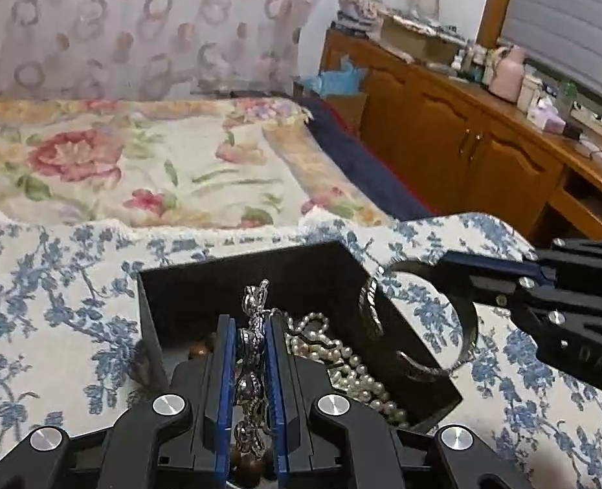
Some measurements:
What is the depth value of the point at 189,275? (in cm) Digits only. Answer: 20.8
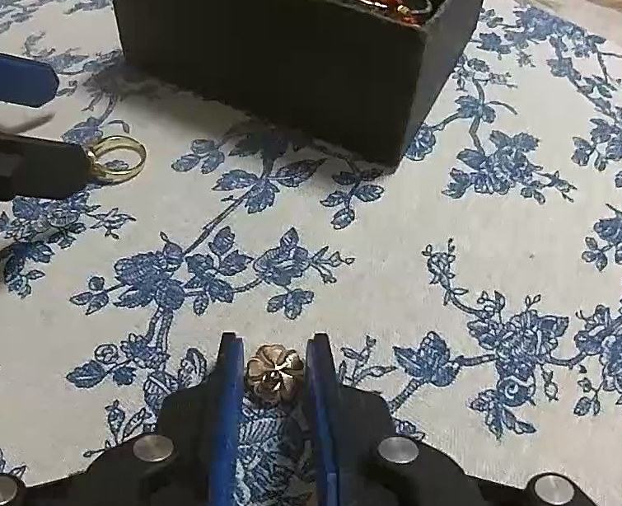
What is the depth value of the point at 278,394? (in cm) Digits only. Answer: 12.5
